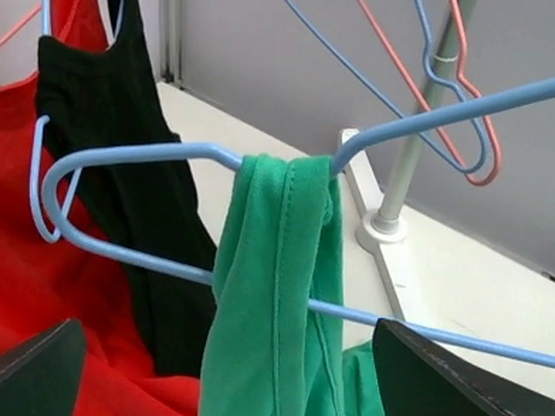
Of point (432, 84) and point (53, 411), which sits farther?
point (432, 84)

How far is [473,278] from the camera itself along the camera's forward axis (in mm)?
693

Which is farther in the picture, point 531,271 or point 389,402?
point 531,271

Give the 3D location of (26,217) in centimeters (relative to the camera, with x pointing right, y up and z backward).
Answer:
(-20.7, -0.8, -44.5)

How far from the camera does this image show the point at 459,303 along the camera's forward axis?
66.4cm

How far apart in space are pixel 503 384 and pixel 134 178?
1.106ft

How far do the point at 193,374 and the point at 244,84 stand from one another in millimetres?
548

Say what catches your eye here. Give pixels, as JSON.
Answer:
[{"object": "thin blue wire hanger", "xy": [514, 100]}]

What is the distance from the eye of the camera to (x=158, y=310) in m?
0.439

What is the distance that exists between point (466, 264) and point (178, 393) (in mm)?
419

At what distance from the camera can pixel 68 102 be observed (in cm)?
29.0

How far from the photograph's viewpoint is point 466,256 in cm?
71.9

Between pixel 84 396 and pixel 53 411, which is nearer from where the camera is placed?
pixel 53 411

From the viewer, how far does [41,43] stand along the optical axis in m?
0.275

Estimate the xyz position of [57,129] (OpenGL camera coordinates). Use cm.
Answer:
(-11.4, 4.0, -28.5)

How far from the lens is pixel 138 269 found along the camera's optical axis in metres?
0.425

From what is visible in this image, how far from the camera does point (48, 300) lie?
456 millimetres

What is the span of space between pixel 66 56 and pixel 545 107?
558 millimetres
